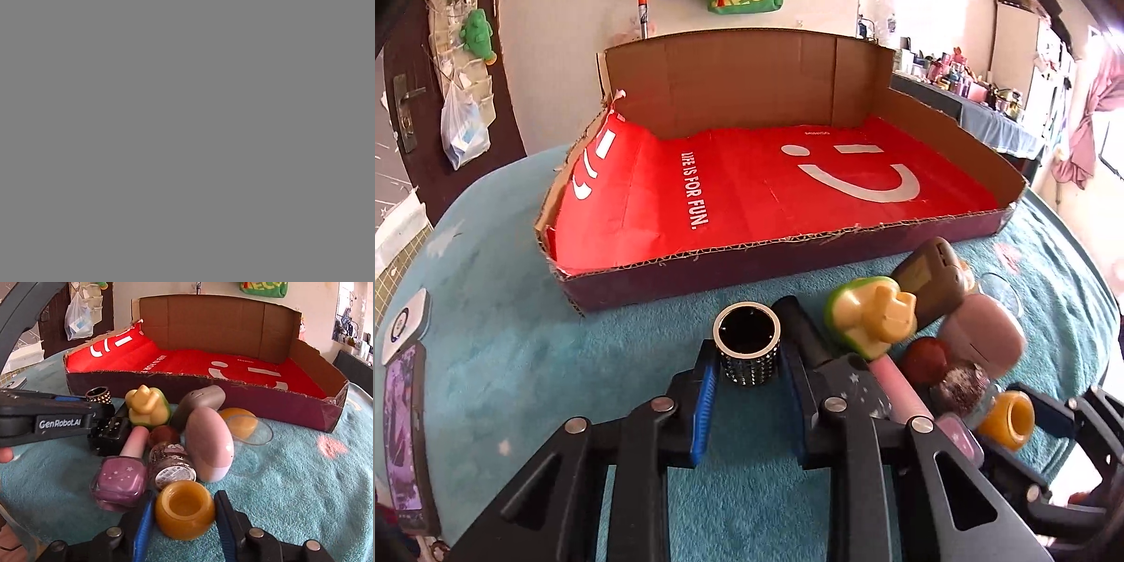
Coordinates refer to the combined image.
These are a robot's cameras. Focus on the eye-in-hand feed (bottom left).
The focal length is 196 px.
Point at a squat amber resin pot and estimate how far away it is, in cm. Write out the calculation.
Pixel: (184, 509)
Edges: (155, 515), (213, 505)
Apparent size = sqrt((213 - 155)^2 + (515 - 505)^2) = 59 px
Real size ≈ 3.3 cm
Depth = focal length * real size / apparent size = 196 * 3.3 / 59 = 11.0 cm
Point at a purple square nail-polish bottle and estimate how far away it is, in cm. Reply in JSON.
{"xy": [119, 482], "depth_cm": 11.7}
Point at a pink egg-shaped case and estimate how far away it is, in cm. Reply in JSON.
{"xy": [209, 445], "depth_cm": 12.2}
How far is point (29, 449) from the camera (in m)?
0.161
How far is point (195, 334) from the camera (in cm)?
38.9
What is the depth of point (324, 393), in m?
0.206
